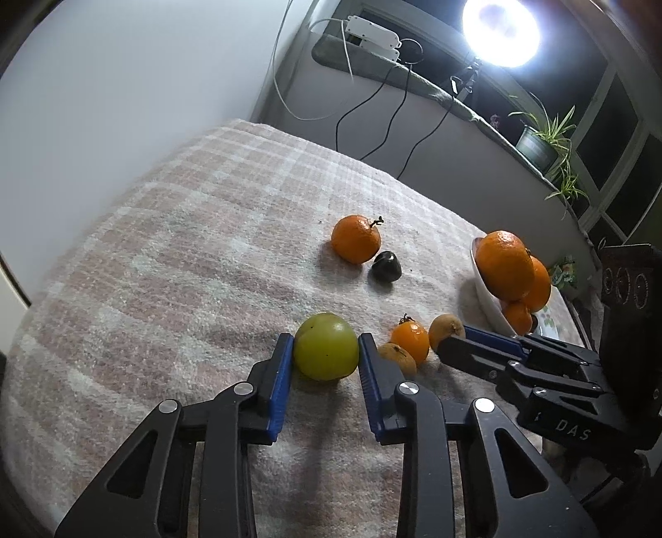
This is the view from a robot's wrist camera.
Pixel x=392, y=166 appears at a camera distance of 59.1 centimeters.
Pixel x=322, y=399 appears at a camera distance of 11.3 centimeters.
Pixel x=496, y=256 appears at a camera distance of 19.2 centimeters.
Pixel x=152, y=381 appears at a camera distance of 8.6 centimeters.
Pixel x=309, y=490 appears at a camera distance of 8.0 centimeters.
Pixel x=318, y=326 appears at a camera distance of 11.2 centimeters.
